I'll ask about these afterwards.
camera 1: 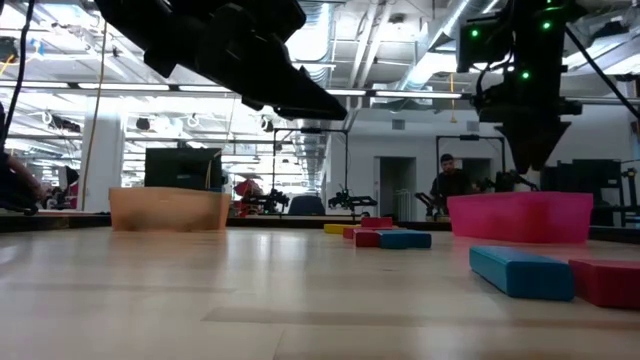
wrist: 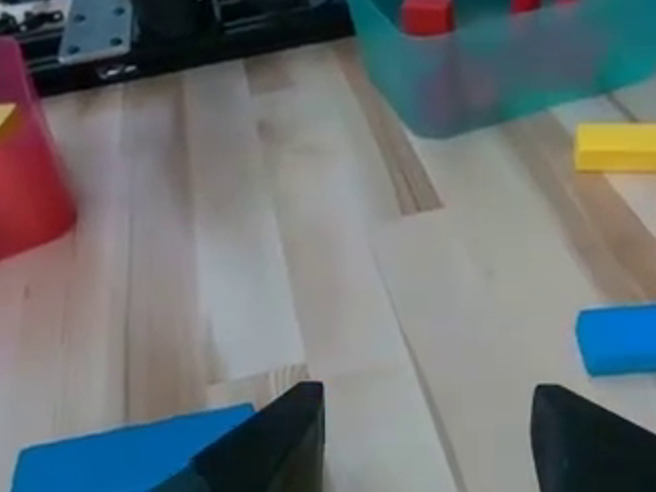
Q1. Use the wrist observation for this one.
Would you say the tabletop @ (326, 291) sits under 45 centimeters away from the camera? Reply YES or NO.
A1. YES.

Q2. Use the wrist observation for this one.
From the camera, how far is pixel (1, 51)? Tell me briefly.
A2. Pixel (1, 51) is at a depth of 40.4 centimeters.

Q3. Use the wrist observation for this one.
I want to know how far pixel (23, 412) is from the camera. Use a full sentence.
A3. The estimated depth of pixel (23, 412) from the camera is 28.2 centimeters.

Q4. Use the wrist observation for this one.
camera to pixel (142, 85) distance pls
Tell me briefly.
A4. The camera sees pixel (142, 85) at a depth of 48.6 centimeters.

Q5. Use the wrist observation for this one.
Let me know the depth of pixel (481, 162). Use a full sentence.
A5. The distance from the camera to pixel (481, 162) comes out to 36.9 centimeters.

